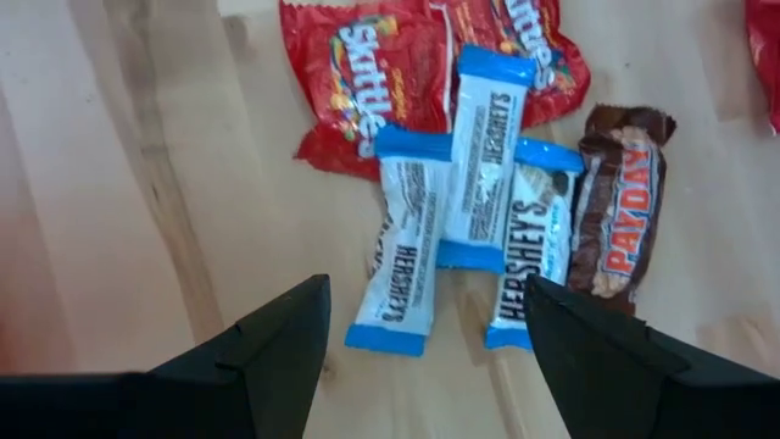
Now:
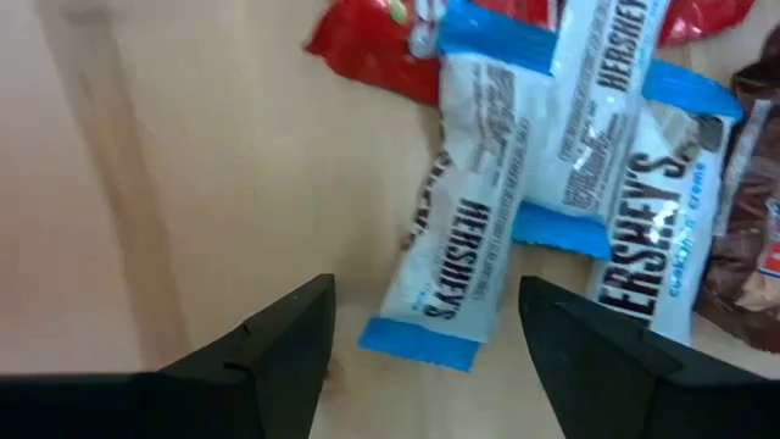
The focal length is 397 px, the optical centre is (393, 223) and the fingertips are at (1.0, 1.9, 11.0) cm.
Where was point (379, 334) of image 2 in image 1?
[357, 335]
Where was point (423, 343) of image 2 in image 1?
[386, 339]
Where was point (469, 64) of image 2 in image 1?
[394, 163]
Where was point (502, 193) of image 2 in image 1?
[423, 238]
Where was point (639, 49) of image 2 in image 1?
[507, 136]
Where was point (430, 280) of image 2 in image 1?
[386, 297]
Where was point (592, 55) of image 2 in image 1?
[477, 144]
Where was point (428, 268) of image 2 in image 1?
[384, 289]
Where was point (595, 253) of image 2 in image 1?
[496, 269]
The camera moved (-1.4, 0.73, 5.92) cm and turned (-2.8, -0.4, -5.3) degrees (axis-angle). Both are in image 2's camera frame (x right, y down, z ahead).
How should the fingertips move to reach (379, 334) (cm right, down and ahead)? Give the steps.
Same point in image 1: (357, 335)
Lens distortion: small
Without the rotation = (357, 335) rotated by (2.8, 0.4, 5.3) degrees = (351, 311)
Parallax in x = 351 − 379 = -28 px
Pixels from centre = 351 − 393 = -42 px
Depth = (focal length × move right − pixels from centre × move ahead) ÷ parallax = (397 × (-1.4) − (-42) × 5.92) ÷ (-28) = (-555.8 − (-248.64)) ÷ (-28) = -307.16 ÷ (-28) = 11.0 cm
Right of the camera = (x − centre x) × depth ÷ focal length = (379 − 393) × 11.0 ÷ 397 = -0.4 cm
Down from the camera = (y − centre y) × depth ÷ focal length = (334 − 223) × 11.0 ÷ 397 = 3.1 cm
Offset = (right, down, depth) − fingertips = (-0.4, 3.1, 11.0) − (1.0, 1.9, 11.0) = (-1.4, 1.2, 0.0) cm
Between the fingers? maybe
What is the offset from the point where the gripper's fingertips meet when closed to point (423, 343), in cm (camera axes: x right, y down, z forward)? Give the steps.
Same point in image 1: (386, 339)
Lens distortion: small
Without the rotation = (386, 339) rotated by (2.8, 0.4, 5.3) degrees = (379, 317)
Parallax in x = 379 − 423 = -44 px
Pixels from centre = 379 − 393 = -14 px
Depth = (focal length × move right − pixels from centre × move ahead) ÷ parallax = (397 × (-1.4) − (-14) × 5.92) ÷ (-44) = (-555.8 − (-82.88)) ÷ (-44) = -472.92 ÷ (-44) = 10.7 cm
Right of the camera = (x − centre x) × depth ÷ focal length = (423 − 393) × 10.7 ÷ 397 = 0.8 cm
Down from the camera = (y − centre y) × depth ÷ focal length = (343 − 223) × 10.7 ÷ 397 = 3.2 cm
Offset = (right, down, depth) − fingertips = (0.8, 3.2, 10.7) − (1.0, 1.9, 11.0) = (-0.2, 1.3, -0.3) cm
Between the fingers? maybe
